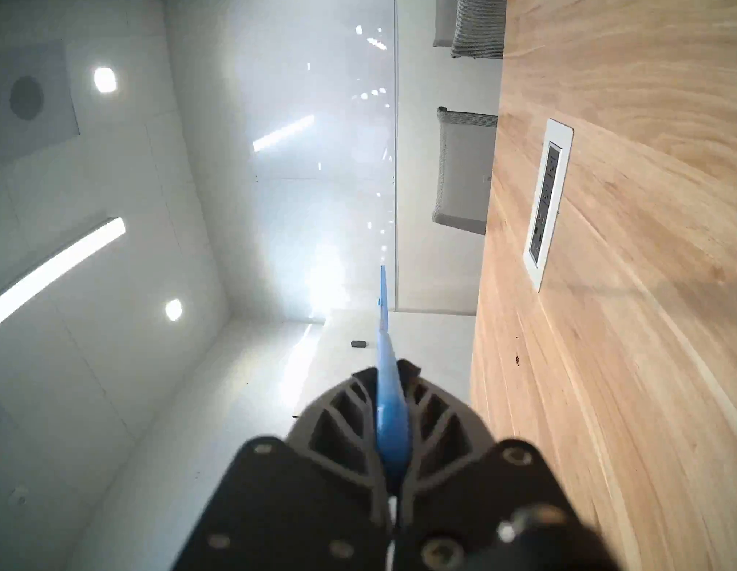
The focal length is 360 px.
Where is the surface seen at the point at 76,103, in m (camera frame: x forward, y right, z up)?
(1.898, -1.834, 1.128)

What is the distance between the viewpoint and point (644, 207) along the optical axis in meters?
0.257

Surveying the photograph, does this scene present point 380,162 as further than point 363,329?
No

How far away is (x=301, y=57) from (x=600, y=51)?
2708mm

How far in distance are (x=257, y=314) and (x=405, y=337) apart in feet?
5.818

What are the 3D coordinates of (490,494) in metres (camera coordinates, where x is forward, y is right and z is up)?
(0.063, 0.023, -0.040)

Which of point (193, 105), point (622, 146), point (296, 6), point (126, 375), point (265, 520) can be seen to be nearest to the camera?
point (265, 520)

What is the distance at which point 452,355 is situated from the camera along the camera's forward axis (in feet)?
9.509

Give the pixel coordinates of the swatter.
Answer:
(384,331)

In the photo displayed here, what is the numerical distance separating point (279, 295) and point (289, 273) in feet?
1.051

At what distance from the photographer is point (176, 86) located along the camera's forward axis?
9.021ft

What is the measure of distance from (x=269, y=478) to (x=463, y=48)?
115.6 centimetres

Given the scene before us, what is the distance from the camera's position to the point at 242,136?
2900 millimetres

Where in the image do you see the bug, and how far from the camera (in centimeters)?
(517, 360), 63.9 centimeters

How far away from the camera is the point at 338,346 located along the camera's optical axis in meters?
3.048

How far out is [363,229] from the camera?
10.394 feet

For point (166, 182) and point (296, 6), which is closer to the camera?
point (296, 6)

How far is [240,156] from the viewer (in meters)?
2.999

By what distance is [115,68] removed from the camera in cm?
212.7
